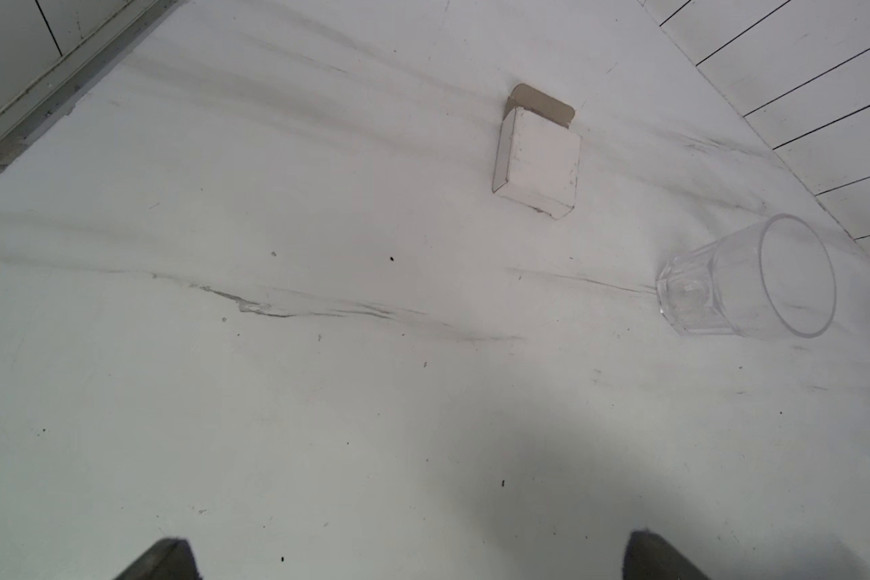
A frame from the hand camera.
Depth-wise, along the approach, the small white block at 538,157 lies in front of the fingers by 28.7 centimeters.
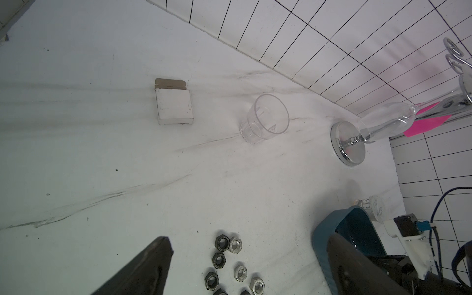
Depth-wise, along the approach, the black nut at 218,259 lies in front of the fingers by 11.5 centimeters.
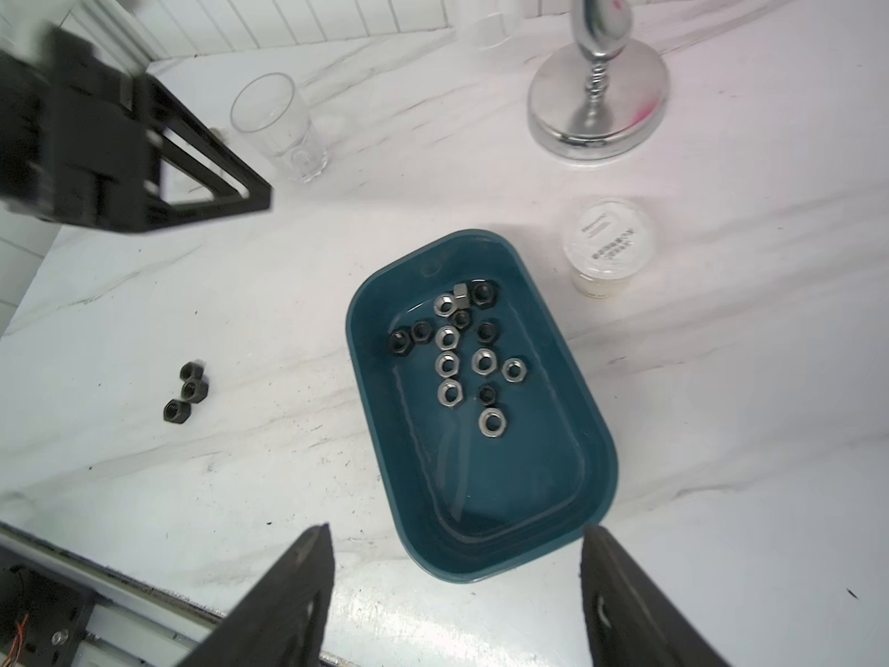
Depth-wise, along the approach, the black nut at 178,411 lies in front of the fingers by 26.1 centimeters.
